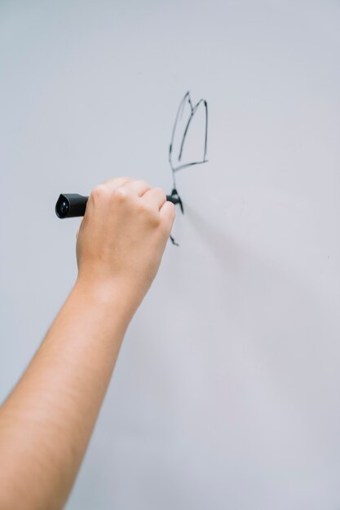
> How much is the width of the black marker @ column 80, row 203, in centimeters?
1.6 centimeters
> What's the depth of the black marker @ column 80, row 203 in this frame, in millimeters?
488 millimeters
